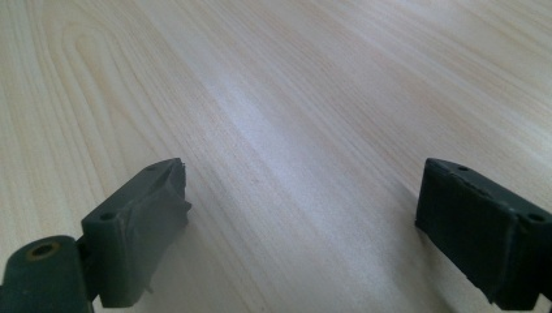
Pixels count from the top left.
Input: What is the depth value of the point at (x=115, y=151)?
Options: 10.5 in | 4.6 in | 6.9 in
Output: 4.6 in
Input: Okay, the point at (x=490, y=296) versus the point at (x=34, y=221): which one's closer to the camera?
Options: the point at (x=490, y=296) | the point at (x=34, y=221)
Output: the point at (x=490, y=296)
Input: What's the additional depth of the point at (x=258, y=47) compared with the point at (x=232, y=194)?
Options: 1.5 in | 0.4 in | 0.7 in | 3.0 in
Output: 1.5 in
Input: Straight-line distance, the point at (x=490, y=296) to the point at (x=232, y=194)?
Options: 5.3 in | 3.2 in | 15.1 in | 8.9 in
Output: 3.2 in
